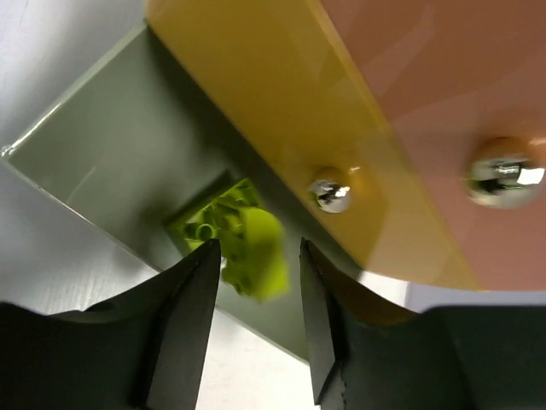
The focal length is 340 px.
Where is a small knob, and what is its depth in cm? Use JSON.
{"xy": [505, 177], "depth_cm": 10.6}
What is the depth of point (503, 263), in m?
0.166
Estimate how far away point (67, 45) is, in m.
0.205
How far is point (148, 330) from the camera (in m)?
0.069
